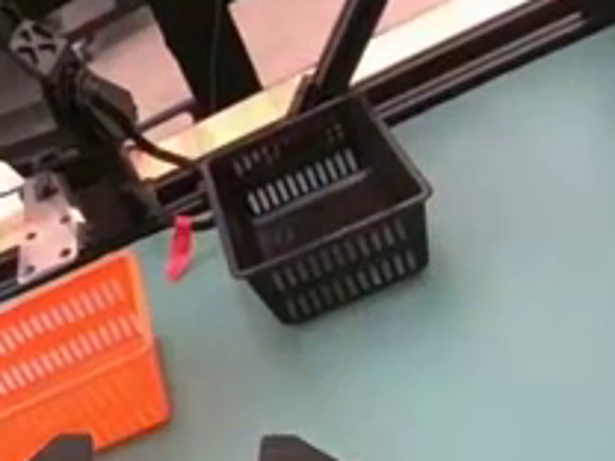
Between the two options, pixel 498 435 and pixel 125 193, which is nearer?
pixel 498 435

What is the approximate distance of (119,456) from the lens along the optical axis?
51.3 centimetres

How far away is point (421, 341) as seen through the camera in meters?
0.509

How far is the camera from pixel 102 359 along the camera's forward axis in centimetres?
58.9

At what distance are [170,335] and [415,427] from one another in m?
0.189

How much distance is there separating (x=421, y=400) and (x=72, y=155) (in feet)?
0.968

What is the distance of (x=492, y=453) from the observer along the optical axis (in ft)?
1.426

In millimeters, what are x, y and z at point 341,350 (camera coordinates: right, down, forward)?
(16, 65, 526)

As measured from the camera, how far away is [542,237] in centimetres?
54.6

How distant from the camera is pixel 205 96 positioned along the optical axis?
1.013 m

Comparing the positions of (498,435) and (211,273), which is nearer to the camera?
(498,435)

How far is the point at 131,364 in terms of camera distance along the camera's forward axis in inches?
19.26

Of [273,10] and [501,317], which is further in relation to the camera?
[273,10]

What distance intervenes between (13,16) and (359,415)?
1.088 feet

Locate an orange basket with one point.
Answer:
(45,376)

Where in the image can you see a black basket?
(320, 234)

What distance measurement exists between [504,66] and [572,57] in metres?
0.041

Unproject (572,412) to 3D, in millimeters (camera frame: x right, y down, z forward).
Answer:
(111, 79, 442)

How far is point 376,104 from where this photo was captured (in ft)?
2.283
